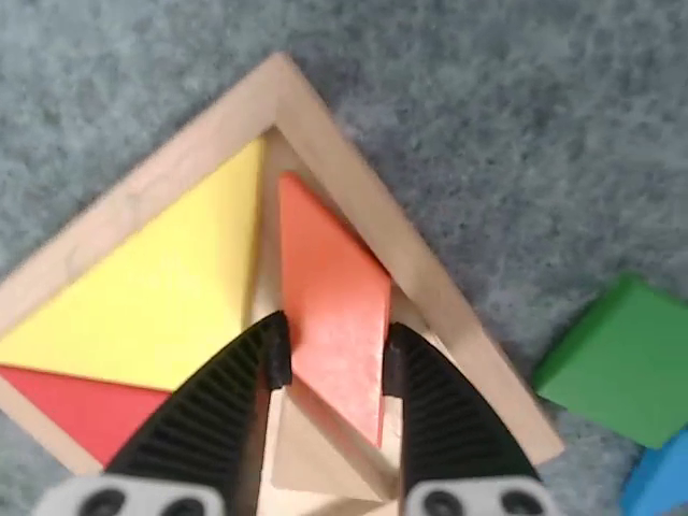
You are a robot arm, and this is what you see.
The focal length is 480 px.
how far between pixel (63, 420) and the yellow triangle at pixel (162, 302)
Tell me briefly. Straight line: 5.0 centimetres.
At what distance from the camera does the yellow triangle at pixel (162, 302) appear? Tell me briefly. It's about 11.9 centimetres away.
What depth does the camera see pixel (218, 245) at? Tell me briefly. 11.2 centimetres, roughly.
Distance of the orange parallelogram at pixel (328, 291) relative to the green block at pixel (624, 367)? Tell me briefly. That's roughly 7.3 centimetres.
How far back from the lens is the red triangle at pixel (75, 413)? Tell me briefly. Roughly 13.3 centimetres.
Tell me if the green block at pixel (624, 367) is nearer to the camera than 26 centimetres. (Y/N) Y
Tell me if pixel (325, 487) is farther away than pixel (278, 166). (Y/N) Y
